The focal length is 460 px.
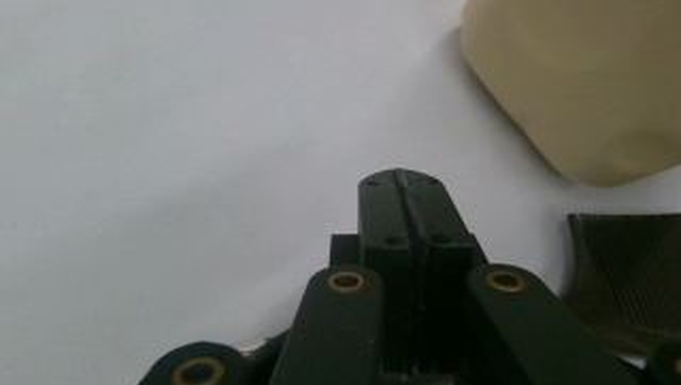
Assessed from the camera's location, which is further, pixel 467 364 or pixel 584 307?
pixel 584 307

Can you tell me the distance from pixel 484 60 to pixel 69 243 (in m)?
0.135

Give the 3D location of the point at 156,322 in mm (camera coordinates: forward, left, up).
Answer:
(121, 48, -34)

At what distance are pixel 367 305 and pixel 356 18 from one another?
0.421 ft

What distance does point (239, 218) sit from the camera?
0.135 meters

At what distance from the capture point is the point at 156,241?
0.128m

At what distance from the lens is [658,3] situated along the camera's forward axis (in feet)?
0.337

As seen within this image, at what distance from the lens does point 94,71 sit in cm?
14.1

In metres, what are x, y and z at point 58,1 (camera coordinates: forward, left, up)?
(0.146, 0.087, 0.059)

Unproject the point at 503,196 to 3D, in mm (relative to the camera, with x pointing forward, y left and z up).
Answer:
(157, -56, -2)

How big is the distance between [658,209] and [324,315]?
161 mm

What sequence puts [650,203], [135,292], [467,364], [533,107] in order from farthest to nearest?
[650,203] → [533,107] → [135,292] → [467,364]

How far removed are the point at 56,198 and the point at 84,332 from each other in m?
0.037

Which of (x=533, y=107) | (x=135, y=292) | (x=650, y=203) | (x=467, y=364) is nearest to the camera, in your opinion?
(x=467, y=364)

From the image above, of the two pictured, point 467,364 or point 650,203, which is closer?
point 467,364

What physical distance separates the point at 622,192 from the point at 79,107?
0.186 m

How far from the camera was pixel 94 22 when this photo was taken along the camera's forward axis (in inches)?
5.74

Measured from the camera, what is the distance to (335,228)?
0.141m

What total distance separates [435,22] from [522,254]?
0.300ft

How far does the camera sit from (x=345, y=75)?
0.522ft

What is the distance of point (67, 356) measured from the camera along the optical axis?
0.114 metres

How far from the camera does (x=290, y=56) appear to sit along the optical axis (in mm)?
157

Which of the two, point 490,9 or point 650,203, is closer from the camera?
point 490,9
